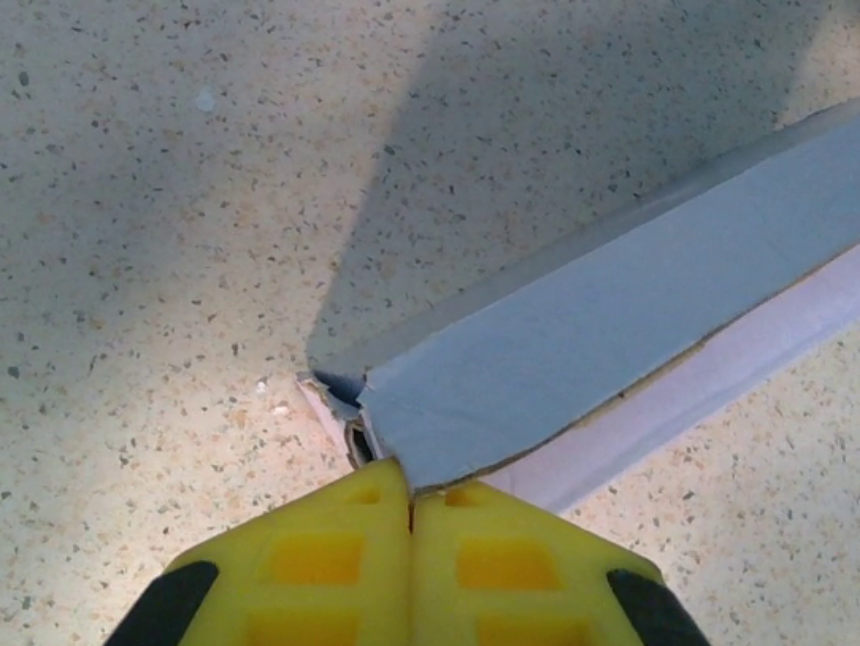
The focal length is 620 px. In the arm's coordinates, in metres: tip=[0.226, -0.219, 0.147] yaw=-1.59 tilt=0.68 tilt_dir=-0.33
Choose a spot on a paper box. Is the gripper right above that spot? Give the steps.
Paper box: pixel (641, 292)
Where the gripper would land: (321, 431)
Offset right in the picture: about 0.041 m
Offset up in the picture: about 0.034 m
Picture right, in the arm's axes = (cos(yaw), sin(yaw)) = (cos(-1.59), sin(-1.59)) = (-0.019, -1.000)
Picture up, in the arm's axes = (-sin(yaw), cos(yaw)) = (1.000, -0.019)
Move = offset right * picture right + offset up * picture up = 0.041 * (-0.019, -1.000) + 0.034 * (1.000, -0.019) = (0.033, -0.042) m
Goal = tip + move = (0.226, -0.219) + (0.033, -0.042) = (0.259, -0.261) m
Length of the move = sqrt(0.033^2 + (-0.042)^2) = 0.053 m
Lined up (within 0.02 m)? 0.053 >= 0.02, so no
